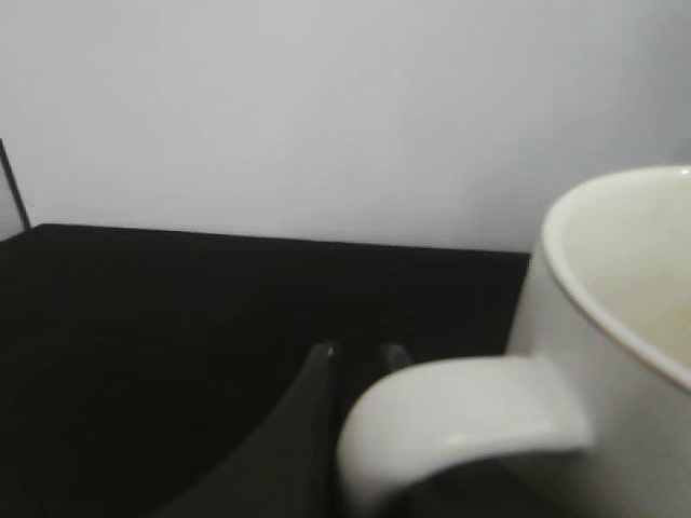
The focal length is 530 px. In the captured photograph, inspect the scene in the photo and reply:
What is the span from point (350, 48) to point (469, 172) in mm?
93

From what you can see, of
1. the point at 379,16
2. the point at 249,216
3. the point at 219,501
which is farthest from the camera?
the point at 249,216

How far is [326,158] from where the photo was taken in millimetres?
300

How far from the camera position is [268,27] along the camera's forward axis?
0.868 ft

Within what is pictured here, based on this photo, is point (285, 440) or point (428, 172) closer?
point (285, 440)

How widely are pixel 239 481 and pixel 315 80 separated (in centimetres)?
23.9

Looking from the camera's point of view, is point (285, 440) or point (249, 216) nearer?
point (285, 440)

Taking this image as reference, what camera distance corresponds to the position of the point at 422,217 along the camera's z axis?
313mm

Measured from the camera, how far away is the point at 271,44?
10.59 inches

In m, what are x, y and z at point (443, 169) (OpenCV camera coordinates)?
(0.055, -0.040, 0.297)

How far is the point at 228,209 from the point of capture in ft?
1.06

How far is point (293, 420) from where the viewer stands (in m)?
0.08

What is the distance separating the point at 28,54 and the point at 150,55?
6.7 cm

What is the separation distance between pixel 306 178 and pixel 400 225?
6.2 cm

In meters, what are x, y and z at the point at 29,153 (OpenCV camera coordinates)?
(-0.186, -0.051, 0.316)

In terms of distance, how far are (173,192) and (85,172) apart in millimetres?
53

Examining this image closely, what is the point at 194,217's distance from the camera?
12.91 inches

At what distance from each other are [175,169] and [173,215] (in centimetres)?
3.1

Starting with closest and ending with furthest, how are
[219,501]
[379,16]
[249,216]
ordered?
[219,501]
[379,16]
[249,216]

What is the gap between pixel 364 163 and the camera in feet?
0.98

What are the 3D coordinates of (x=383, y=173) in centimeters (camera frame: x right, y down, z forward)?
(2.2, -3.8, 30.1)

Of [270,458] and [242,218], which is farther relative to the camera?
[242,218]

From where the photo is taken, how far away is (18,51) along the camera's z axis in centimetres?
28.3
